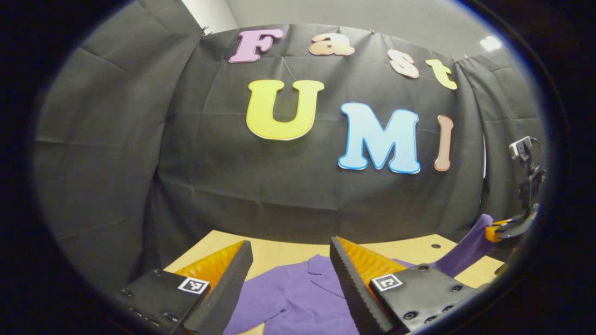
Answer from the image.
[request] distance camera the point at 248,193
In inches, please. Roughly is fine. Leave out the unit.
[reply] 27
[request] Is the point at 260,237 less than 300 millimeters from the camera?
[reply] No
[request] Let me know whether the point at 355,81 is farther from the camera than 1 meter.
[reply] No
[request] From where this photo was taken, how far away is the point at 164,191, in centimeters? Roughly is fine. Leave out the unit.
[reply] 67
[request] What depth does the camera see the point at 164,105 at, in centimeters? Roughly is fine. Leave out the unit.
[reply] 63
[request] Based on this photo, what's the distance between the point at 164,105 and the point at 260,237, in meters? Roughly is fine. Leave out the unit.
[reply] 0.88
